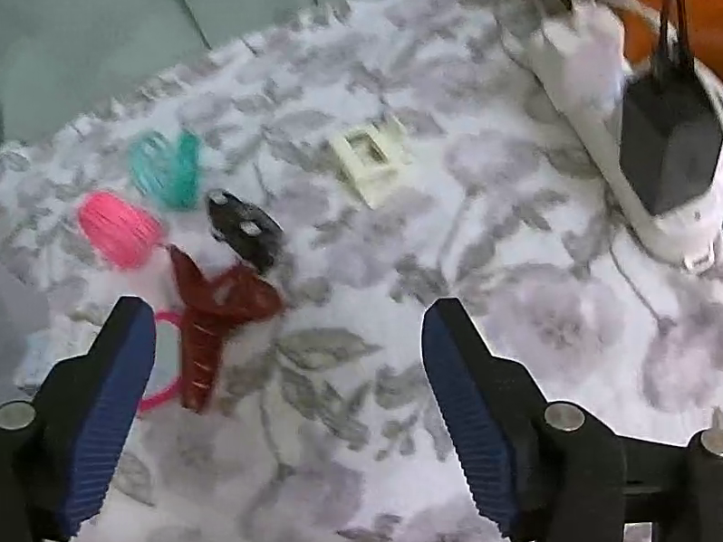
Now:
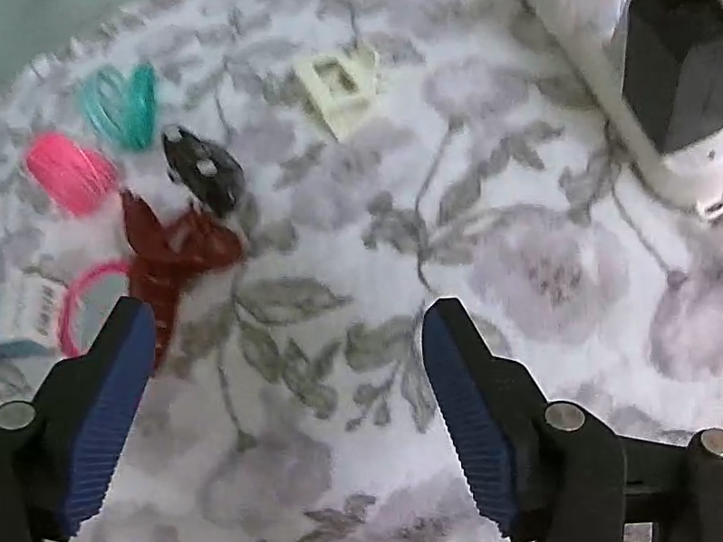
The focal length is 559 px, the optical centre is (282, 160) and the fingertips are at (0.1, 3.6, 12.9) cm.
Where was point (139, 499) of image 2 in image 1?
[185, 523]
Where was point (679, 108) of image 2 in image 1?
[666, 176]
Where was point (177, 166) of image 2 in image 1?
[220, 226]
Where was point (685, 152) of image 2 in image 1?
[673, 214]
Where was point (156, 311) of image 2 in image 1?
[198, 354]
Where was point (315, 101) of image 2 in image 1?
[348, 170]
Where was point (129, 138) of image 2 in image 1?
[173, 199]
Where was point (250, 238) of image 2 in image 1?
[288, 291]
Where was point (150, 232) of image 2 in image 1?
[195, 284]
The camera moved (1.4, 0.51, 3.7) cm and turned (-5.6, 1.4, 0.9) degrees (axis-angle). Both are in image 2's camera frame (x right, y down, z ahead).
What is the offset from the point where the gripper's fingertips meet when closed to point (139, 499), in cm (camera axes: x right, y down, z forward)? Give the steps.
Same point in image 1: (185, 523)
Lens distortion: too large to triangulate
Depth: about 23.5 cm
Right of the camera: about -7.1 cm
Down from the camera: about 17.0 cm
From the fingertips = (right, down, depth) - fingertips = (-7.1, 17.0, 23.5) - (0.1, 3.6, 12.9) = (-7.2, 13.4, 10.6) cm
Between the fingers? no
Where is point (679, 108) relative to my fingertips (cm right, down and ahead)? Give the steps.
Same point in image 1: (666, 176)
Lens distortion: significant, but it mostly cancels in the depth
Corrected for the turn = (666, 176) rotated by (5.6, -1.4, -0.9) degrees = (647, 116)
Shift in x = 647 - 679 = -32 px
Pixels from centre = 647 - 282 = 365 px
Depth = (focal length * move right - pixels from centre * move ahead) / shift = (559 * 1.4 - 365 * 3.7) / (-32) = (782.6 - 1350.5) / (-32) = -567.9 / (-32) = 17.7 cm
Right of the camera: about 15.5 cm
Down from the camera: about -2.0 cm
From the fingertips = (right, down, depth) - fingertips = (15.5, -2.0, 17.7) - (0.1, 3.6, 12.9) = (15.4, -5.6, 4.8) cm
Between the fingers? no
